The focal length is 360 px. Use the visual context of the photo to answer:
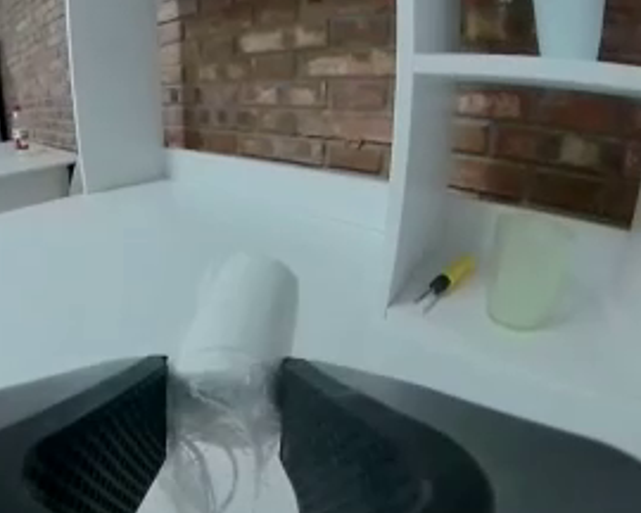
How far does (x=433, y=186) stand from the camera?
42.8cm

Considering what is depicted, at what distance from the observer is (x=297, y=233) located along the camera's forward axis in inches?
22.95

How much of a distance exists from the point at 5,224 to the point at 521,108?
0.927m

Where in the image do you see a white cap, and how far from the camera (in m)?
[238,312], 0.116 m

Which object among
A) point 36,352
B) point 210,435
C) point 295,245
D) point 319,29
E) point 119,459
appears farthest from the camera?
point 319,29

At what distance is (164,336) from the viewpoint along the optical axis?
12.82 inches

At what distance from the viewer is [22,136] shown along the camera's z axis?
112.7cm

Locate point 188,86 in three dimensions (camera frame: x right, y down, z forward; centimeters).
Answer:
(-33.5, -44.6, 82.5)

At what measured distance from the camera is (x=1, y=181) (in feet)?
3.011

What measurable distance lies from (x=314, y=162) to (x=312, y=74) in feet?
0.587

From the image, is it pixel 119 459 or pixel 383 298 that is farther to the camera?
pixel 383 298

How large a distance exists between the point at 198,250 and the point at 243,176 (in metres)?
0.277

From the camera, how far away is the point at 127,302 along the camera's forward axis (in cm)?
36.4

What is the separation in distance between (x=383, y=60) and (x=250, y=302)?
1.964ft

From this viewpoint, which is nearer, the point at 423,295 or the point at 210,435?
the point at 210,435

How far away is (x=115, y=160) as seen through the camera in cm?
73.8

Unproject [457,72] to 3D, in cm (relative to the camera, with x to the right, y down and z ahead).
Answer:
(11.8, -14.4, 27.1)

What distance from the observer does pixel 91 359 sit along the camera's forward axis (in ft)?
0.915
